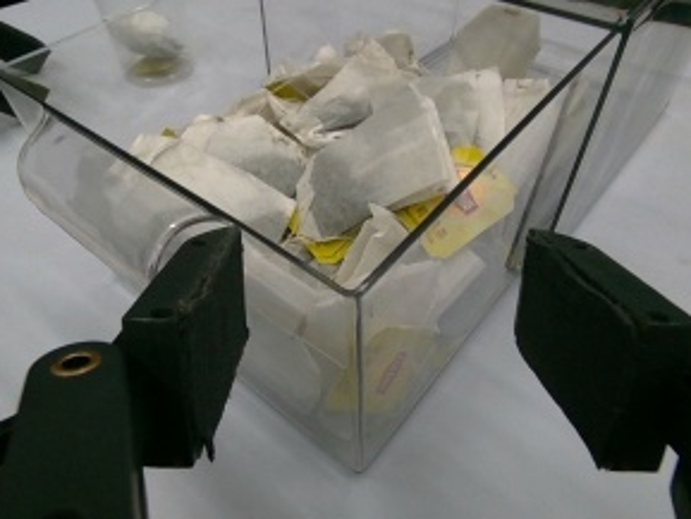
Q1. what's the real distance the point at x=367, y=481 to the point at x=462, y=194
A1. about 103 millimetres

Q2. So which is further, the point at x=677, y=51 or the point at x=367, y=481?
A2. the point at x=677, y=51

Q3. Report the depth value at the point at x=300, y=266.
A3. about 102 millimetres

